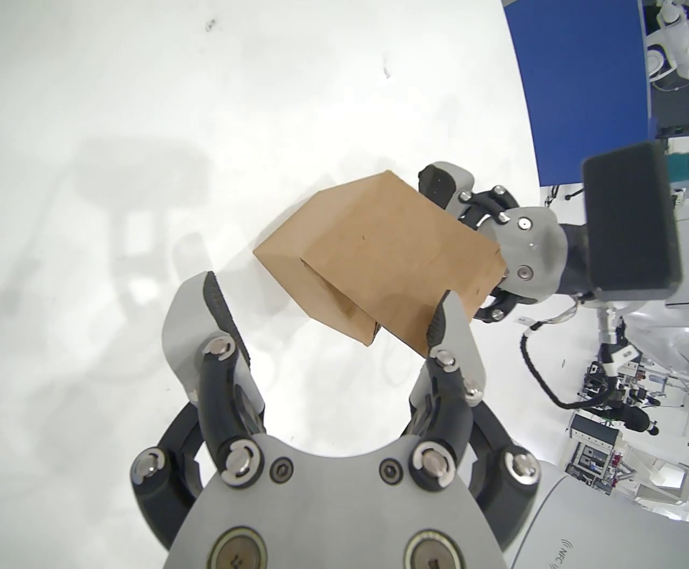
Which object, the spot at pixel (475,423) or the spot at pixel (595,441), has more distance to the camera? The spot at pixel (595,441)
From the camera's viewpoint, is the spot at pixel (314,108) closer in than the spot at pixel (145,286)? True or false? False
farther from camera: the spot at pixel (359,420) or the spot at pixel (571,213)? The spot at pixel (571,213)
